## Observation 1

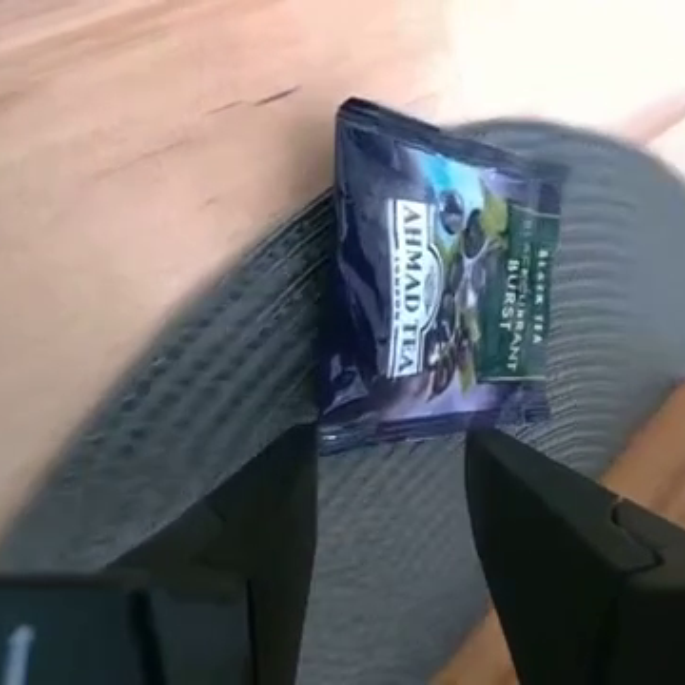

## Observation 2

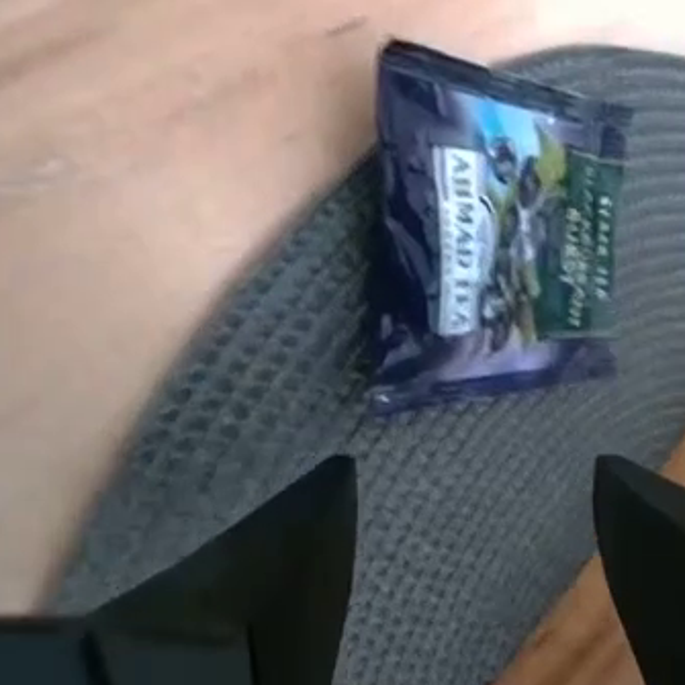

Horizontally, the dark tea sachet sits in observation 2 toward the right.
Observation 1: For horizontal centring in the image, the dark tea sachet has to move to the left.
